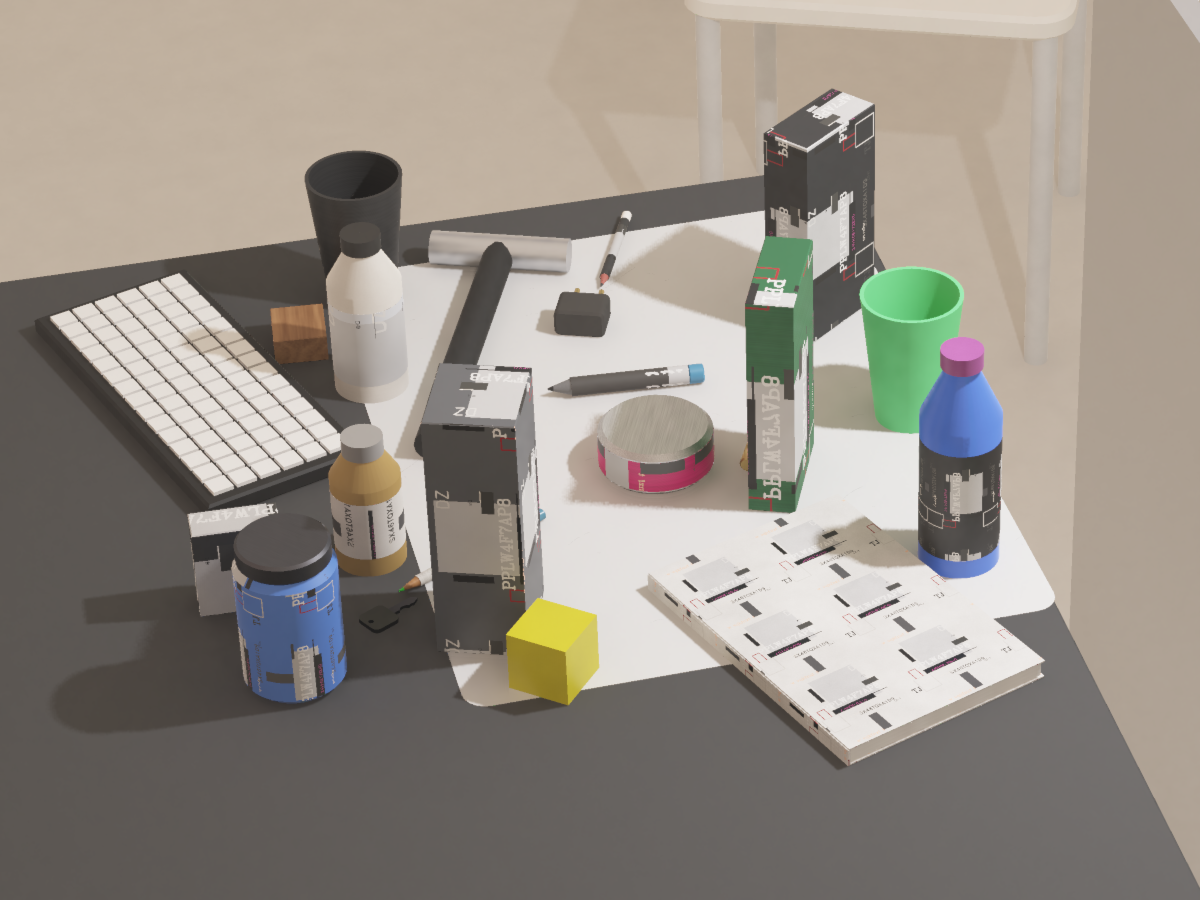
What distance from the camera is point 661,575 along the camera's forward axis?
2.814 m

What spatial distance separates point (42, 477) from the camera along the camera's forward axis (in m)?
2.965

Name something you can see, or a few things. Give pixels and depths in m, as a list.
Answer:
- bottle (366, 319): 2.985 m

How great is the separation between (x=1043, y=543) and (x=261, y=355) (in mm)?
1547

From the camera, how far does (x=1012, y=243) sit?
16.126 feet

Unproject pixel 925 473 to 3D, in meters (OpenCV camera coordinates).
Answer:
(0.225, 0.016, 2.788)

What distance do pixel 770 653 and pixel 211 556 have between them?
1.292 ft

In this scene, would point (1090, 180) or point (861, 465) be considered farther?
point (1090, 180)

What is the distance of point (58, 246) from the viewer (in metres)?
4.990

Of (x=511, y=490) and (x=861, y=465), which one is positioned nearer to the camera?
(x=511, y=490)

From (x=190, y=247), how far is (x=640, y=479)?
7.066 feet

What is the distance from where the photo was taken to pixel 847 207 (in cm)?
304.2

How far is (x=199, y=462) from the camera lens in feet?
9.657

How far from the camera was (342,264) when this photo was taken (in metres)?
2.979

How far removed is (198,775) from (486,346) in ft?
1.764

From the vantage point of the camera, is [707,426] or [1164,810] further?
[1164,810]

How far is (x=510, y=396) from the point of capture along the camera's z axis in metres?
2.687

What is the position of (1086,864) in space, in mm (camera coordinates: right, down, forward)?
(310, 264, 2569)
